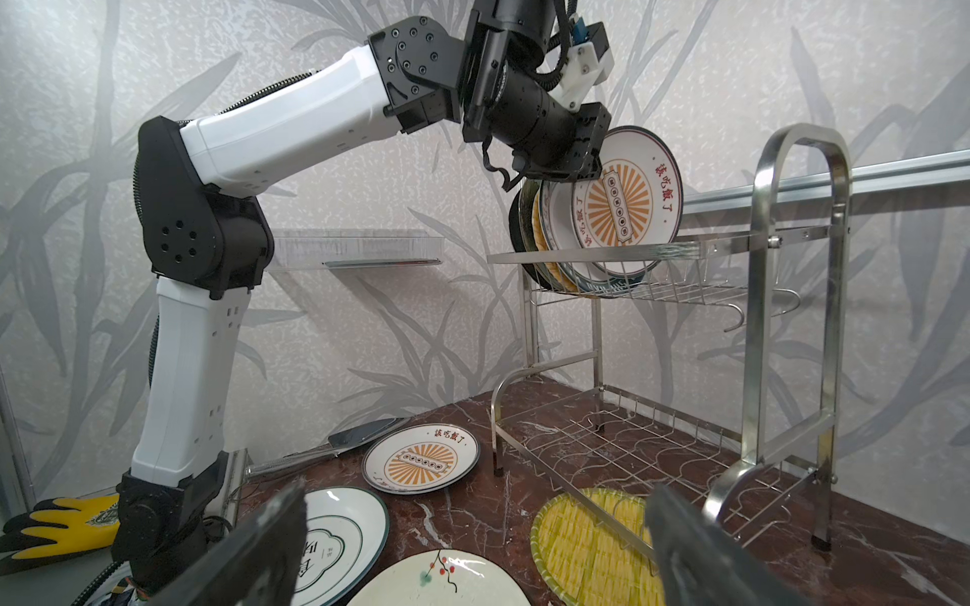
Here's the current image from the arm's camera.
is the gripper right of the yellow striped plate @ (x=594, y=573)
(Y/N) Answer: N
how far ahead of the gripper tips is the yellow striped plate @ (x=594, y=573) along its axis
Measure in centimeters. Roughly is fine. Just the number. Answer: 15
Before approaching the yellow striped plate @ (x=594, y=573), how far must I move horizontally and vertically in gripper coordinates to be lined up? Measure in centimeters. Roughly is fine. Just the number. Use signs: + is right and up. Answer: (14, -32)
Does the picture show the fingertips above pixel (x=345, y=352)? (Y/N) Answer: N
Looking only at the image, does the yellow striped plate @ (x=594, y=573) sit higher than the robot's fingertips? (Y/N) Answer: N
